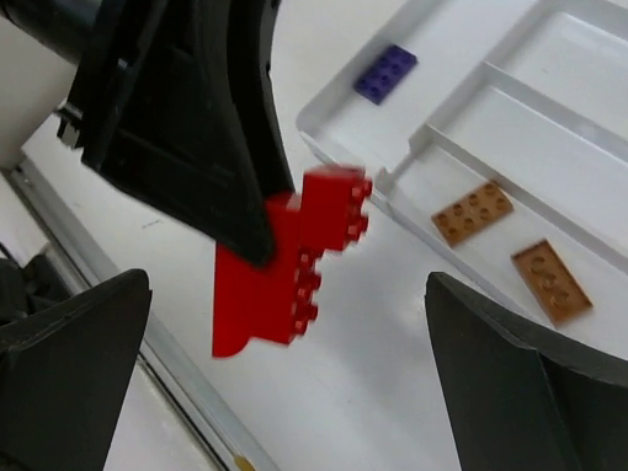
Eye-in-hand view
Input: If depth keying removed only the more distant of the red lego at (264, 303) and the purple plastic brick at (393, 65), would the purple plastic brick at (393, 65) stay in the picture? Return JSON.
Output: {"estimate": "no"}
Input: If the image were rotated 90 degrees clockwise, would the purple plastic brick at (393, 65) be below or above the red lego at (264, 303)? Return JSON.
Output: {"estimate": "below"}
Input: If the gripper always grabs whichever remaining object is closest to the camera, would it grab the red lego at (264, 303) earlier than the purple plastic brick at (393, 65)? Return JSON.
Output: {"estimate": "yes"}
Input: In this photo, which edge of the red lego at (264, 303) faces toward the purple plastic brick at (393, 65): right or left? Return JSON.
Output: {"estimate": "right"}
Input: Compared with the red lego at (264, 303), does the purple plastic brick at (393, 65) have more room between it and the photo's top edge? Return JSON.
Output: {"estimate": "no"}
